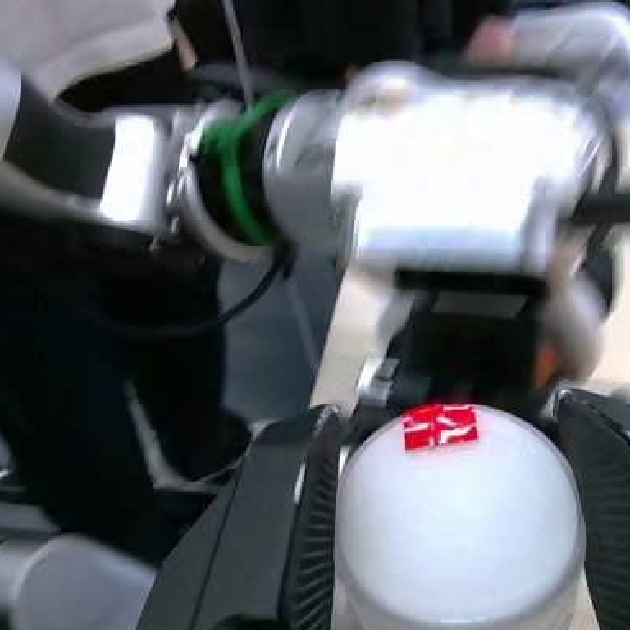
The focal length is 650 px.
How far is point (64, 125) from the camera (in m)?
0.265
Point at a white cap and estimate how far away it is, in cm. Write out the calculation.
Position in the image: (460, 525)
Endpoints: (338, 546), (583, 546)
Size in the image = 583 - 338 = 245 px
Real size ≈ 3.3 cm
Depth = focal length × real size / size in the image = 650 × 3.3 / 245 = 8.8 cm
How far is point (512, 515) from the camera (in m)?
0.086
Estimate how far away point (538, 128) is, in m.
0.121
